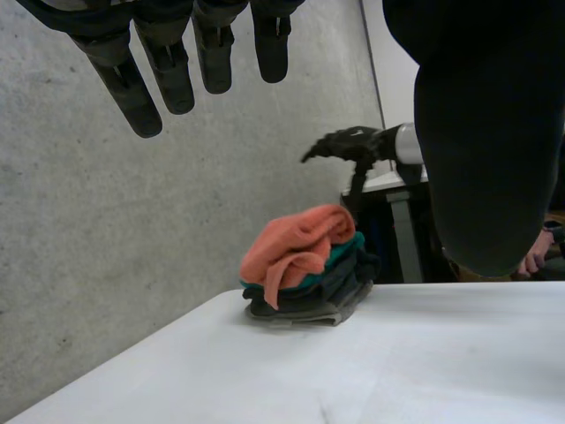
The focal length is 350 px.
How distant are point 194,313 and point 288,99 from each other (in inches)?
38.21

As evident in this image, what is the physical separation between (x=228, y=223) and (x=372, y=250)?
1.140 meters

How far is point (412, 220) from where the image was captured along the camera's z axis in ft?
5.522

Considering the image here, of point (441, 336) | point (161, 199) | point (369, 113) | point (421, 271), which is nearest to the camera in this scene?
point (441, 336)

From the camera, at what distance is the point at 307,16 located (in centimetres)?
172.2

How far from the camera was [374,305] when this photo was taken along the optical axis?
26.15 inches

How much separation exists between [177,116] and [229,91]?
0.891ft

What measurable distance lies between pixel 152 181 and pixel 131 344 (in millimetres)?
374

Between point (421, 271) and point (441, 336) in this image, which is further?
point (421, 271)

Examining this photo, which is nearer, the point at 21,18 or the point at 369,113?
the point at 21,18

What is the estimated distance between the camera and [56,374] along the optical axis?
61.5 centimetres

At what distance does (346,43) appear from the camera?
7.124 feet

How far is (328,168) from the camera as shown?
1.721 m

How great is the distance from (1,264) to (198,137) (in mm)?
566

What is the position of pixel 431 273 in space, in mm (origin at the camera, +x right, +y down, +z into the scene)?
(769, 304, 1795)

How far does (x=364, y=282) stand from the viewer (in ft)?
2.305

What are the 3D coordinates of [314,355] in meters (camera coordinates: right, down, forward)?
(0.048, 0.215, 0.529)

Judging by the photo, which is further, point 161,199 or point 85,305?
point 161,199

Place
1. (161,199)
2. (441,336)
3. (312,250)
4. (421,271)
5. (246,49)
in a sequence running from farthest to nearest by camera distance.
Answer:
(421,271) > (246,49) > (161,199) > (312,250) > (441,336)

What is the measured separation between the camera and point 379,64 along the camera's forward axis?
2.525m

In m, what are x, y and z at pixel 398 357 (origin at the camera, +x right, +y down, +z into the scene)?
(0.159, 0.197, 0.476)

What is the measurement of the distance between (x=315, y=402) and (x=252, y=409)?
8.1 centimetres

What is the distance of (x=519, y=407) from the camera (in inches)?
13.57
